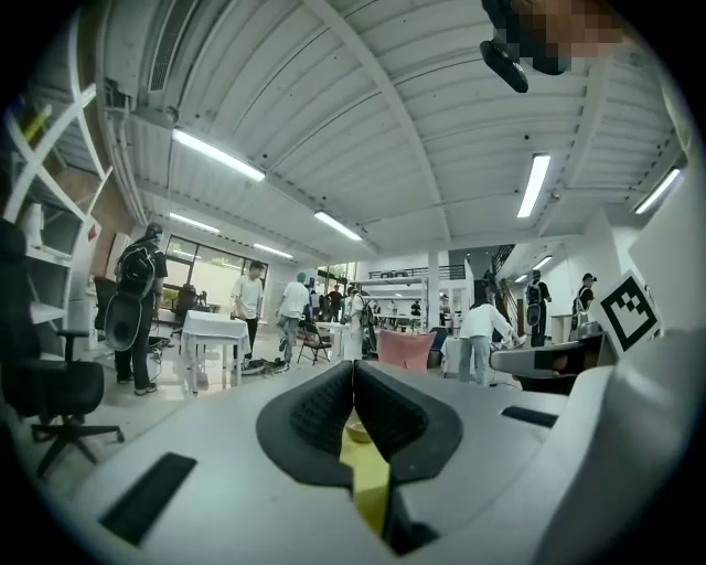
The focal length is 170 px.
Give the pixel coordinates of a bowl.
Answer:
(355,432)

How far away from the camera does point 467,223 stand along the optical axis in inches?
120.60

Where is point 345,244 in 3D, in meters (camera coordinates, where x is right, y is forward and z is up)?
(-0.145, 4.751, 1.038)

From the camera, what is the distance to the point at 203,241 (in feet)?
13.015

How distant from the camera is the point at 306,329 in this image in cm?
290.2

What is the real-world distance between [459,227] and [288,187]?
140.23 inches

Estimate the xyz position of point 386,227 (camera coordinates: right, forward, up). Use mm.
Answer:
(817, 3677, 1200)

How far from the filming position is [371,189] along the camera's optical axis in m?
2.498

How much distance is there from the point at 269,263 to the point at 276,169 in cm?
415.9

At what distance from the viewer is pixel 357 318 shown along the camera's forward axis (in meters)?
3.105

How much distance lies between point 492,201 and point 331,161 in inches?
108.53

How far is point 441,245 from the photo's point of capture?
151.45 inches

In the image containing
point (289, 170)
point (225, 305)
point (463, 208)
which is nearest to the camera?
point (289, 170)

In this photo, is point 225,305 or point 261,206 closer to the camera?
point 261,206

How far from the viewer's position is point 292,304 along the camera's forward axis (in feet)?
9.482

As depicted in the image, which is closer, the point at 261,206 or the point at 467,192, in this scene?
the point at 467,192

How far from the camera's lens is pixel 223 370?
1818 mm

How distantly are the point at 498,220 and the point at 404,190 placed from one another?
222.0 cm
